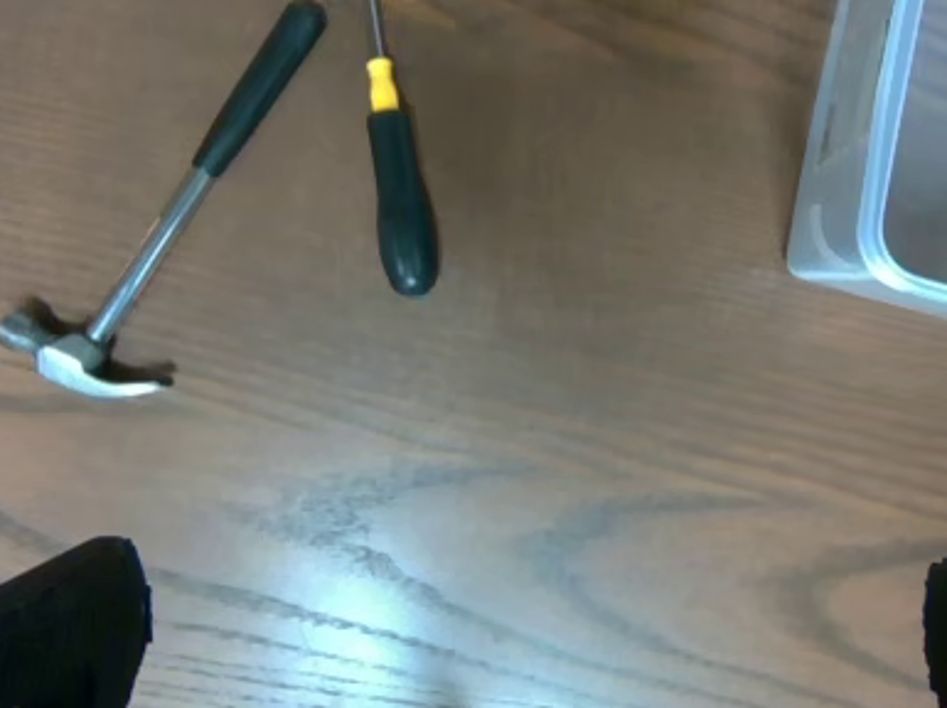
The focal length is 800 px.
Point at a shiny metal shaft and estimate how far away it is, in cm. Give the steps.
Position in the image: (180, 207)
Opposite edges: (93, 341), (204, 173)
Span in the image = √((204 − 93)² + (341 − 173)²) = 201 px
Actual span ≈ 8.2 cm
Distance from the camera = focal length × actual span ÷ span in the image = 800 × 8.2 ÷ 201 = 32.6 cm
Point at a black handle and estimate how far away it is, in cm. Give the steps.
Position in the image: (291, 43)
Opposite edges: (206, 171), (314, 3)
Span in the image = √((314 − 206)² + (171 − 3)²) = 200 px
Actual span ≈ 8.3 cm
Distance from the camera = focal length × actual span ÷ span in the image = 800 × 8.3 ÷ 200 = 33.2 cm
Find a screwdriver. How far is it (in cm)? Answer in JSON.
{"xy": [404, 217], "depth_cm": 32.7}
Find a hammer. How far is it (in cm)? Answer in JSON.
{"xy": [72, 345], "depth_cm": 31.6}
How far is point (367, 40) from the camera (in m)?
0.342
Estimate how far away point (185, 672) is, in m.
0.323
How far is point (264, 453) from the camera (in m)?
0.330
